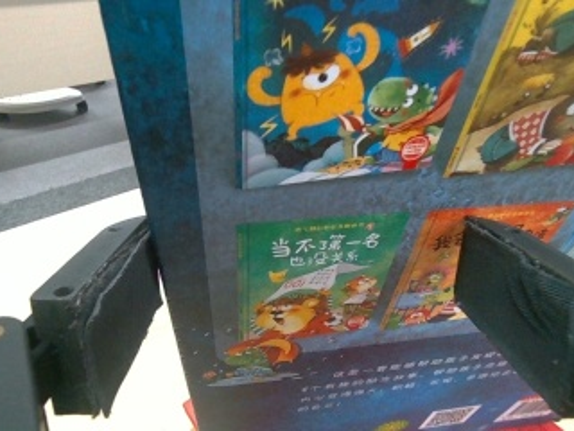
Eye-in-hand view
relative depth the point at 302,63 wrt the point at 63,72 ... -118.0 centimetres
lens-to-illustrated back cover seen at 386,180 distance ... 8.3 centimetres
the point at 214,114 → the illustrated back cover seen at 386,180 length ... 3.8 centimetres
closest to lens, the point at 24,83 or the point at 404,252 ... the point at 404,252
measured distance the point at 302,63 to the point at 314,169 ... 2.1 centimetres
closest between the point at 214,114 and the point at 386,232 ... the point at 214,114
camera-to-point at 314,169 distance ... 7.7 centimetres
